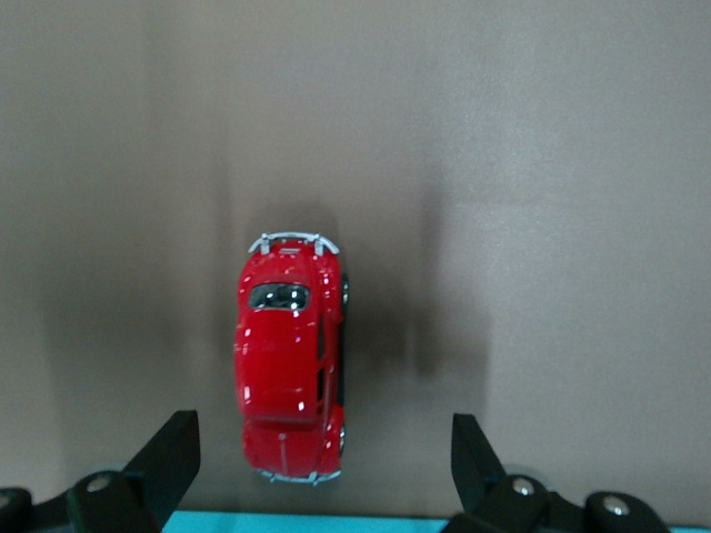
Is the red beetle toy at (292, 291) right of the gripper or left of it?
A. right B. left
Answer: B
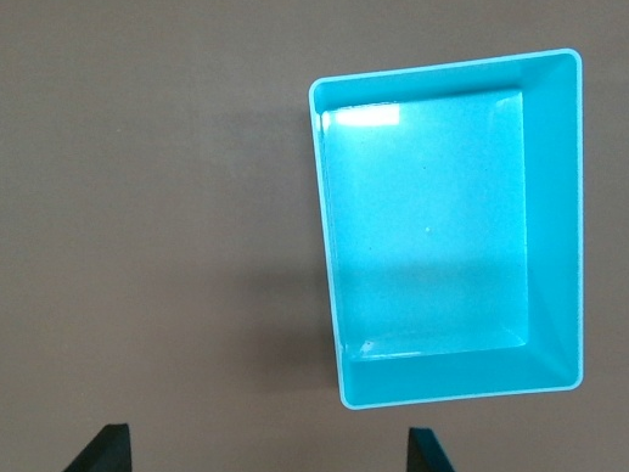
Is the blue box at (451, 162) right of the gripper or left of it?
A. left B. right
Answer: B
